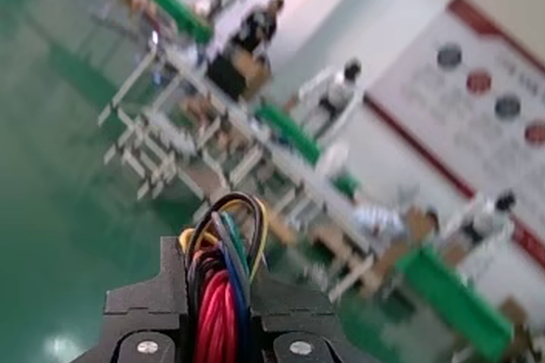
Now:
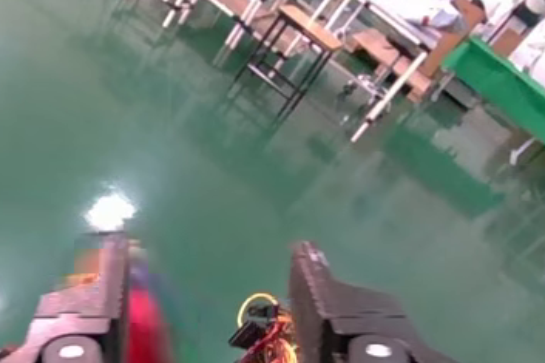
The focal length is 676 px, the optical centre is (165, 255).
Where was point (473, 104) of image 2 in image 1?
[420, 306]
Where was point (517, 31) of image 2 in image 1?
[464, 246]
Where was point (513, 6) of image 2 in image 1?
[462, 223]
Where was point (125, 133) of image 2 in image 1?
[84, 293]
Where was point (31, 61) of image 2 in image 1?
[8, 213]
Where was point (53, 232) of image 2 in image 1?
out of view
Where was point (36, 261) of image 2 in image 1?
out of view
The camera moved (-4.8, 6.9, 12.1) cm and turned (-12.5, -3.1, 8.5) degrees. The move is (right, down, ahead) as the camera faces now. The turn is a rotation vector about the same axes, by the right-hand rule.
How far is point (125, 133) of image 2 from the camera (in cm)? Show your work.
In image 1: (84, 293)
Lens distortion: small
With the camera's turn undone = (84, 293) rotated by (12.5, 3.1, -8.5) degrees = (116, 154)
Shift in y = 154 - 133 = 21 px
Pixels from centre = 154 - 255 = -101 px
Depth = (focal length * move down - pixels from centre * move ahead) / shift = (676 * 6.9 - (-101) * 12.1) / 21 = (4664.4 - (-1222.1)) / 21 = 5886.5 / 21 = 280.3 cm
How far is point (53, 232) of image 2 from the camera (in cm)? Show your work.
In image 1: out of view, so can't triangulate
Estimated depth ≈ 209.7 cm
